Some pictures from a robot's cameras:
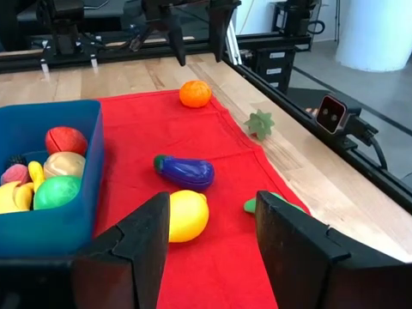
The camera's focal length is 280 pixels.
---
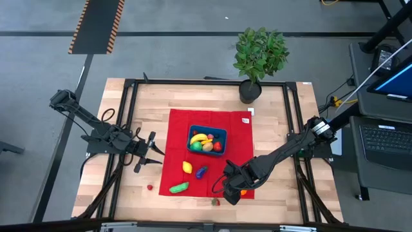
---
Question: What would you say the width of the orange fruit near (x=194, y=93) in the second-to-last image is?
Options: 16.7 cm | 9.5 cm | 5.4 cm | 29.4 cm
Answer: 5.4 cm

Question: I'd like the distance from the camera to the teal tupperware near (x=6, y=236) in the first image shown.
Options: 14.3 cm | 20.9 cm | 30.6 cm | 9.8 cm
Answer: 20.9 cm

